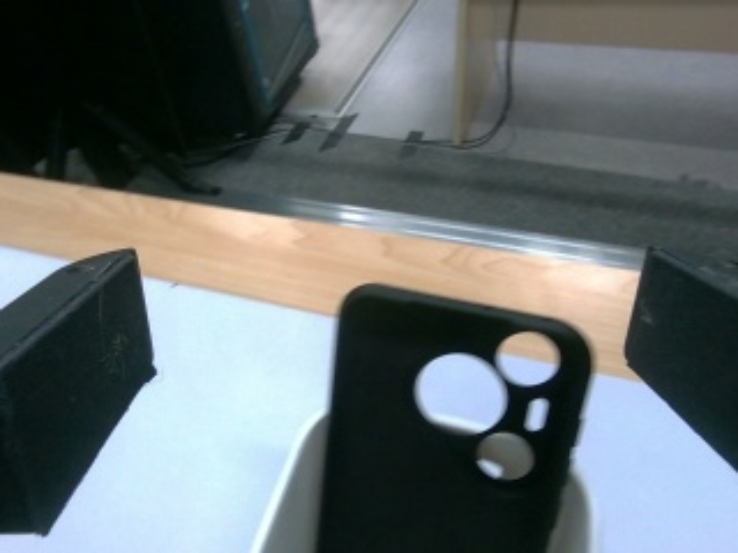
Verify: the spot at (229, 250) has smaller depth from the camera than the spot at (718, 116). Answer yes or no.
Yes.
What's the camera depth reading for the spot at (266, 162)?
161 cm.
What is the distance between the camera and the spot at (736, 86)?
164 cm.
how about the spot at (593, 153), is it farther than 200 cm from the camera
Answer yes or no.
No.
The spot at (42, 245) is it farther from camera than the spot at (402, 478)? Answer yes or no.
Yes.
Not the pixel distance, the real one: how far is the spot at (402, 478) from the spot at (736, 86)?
199 cm.
